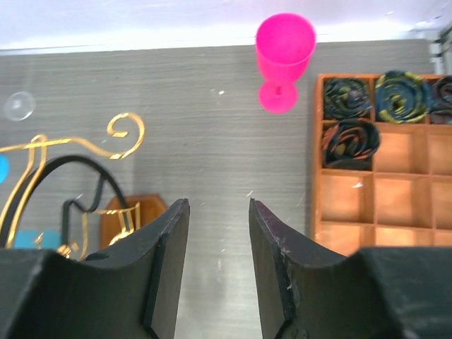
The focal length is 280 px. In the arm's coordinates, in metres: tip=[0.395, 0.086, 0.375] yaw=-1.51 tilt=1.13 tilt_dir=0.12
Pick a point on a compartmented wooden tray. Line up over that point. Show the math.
Compartmented wooden tray: pixel (396, 204)
Going straight down, the gripper lands at: (247, 231)
Gap right in the picture ~ 0.254 m
Gap up in the picture ~ 0.042 m
Picture right, in the arm's axes = (cos(yaw), sin(yaw)) = (cos(-1.51), sin(-1.51)) = (0.061, -0.998)
Picture up, in the arm's axes = (-sin(yaw), cos(yaw)) = (0.998, 0.061)
Move = gap right * picture right + gap up * picture up = 0.254 * (0.061, -0.998) + 0.042 * (0.998, 0.061) = (0.057, -0.251) m
New position = tip + move = (0.395, 0.086) + (0.057, -0.251) = (0.452, -0.165) m
Length of the move = sqrt(0.057**2 + (-0.251)**2) = 0.257 m
Lined up to begin with (within 0.02 m)? 0.257 >= 0.02, so no
